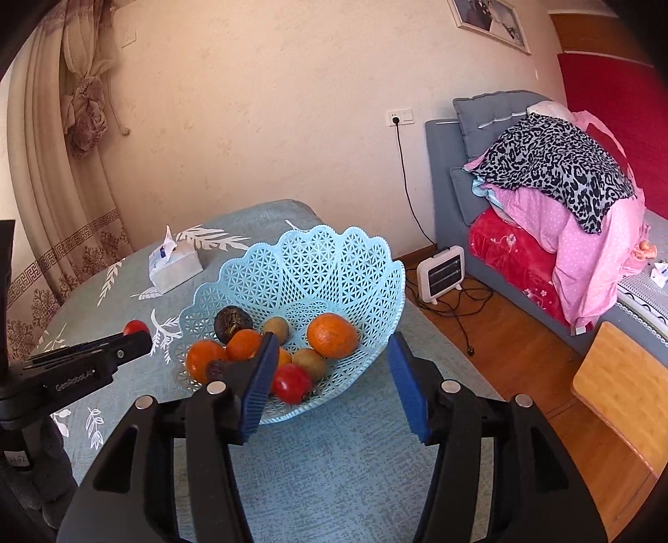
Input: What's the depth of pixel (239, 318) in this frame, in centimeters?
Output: Approx. 23.6cm
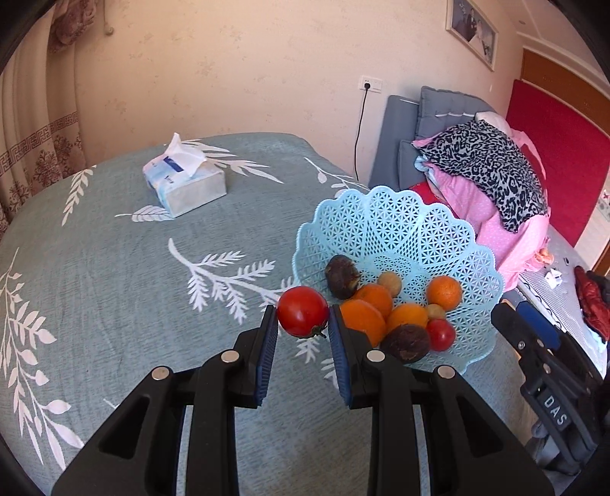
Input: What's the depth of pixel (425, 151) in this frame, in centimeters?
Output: Approx. 117.2cm
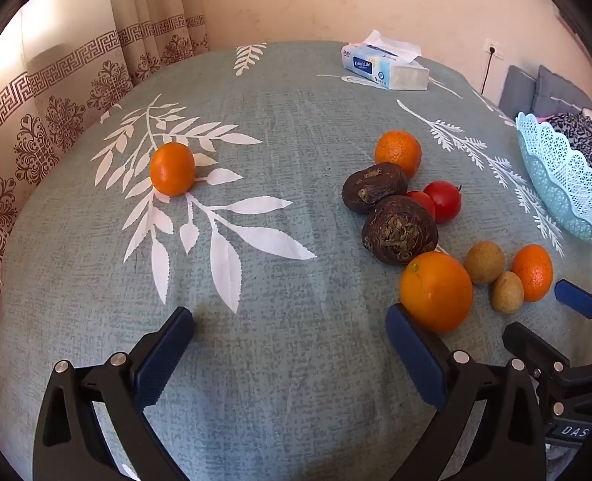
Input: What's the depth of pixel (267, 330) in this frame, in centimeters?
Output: Approx. 10.6cm
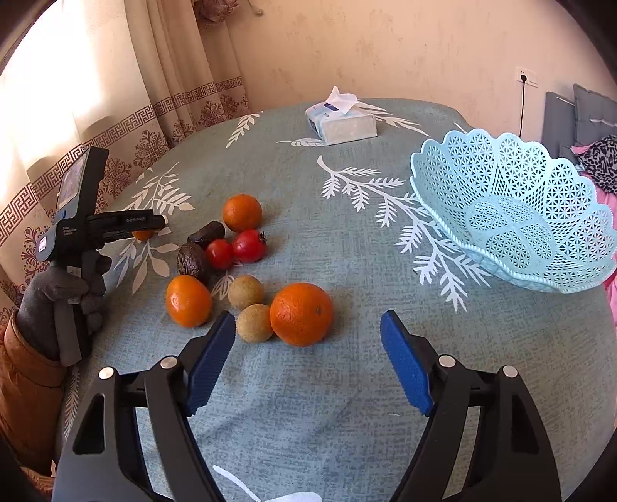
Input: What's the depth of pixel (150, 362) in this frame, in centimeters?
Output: Approx. 14.5cm
